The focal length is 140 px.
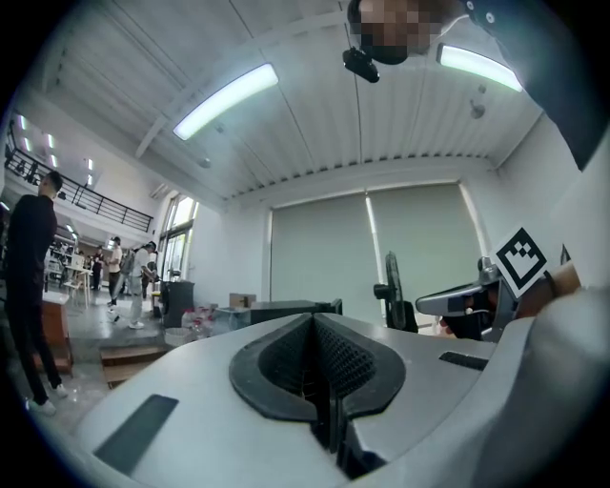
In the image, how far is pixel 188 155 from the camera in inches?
68.88

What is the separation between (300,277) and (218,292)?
1733 millimetres

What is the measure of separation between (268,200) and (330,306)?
2563 millimetres

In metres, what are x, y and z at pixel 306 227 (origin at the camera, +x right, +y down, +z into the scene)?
(-0.037, -0.257, 2.582)

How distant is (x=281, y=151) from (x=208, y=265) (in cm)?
279.6

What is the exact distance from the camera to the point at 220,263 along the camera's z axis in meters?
2.711

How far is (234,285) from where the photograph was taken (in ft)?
8.037

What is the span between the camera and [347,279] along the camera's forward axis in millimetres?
2131

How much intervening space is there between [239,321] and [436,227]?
11.190 ft

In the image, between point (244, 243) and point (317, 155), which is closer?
point (317, 155)

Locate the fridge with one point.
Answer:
(286, 308)

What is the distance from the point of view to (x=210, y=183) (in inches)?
99.88

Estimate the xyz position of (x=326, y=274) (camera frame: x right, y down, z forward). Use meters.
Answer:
(0.287, 0.536, 2.244)

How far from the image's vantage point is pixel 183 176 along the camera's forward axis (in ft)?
6.837

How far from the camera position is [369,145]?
189.0 cm

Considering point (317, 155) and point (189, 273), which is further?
point (189, 273)

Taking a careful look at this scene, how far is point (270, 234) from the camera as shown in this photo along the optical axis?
2.745 m
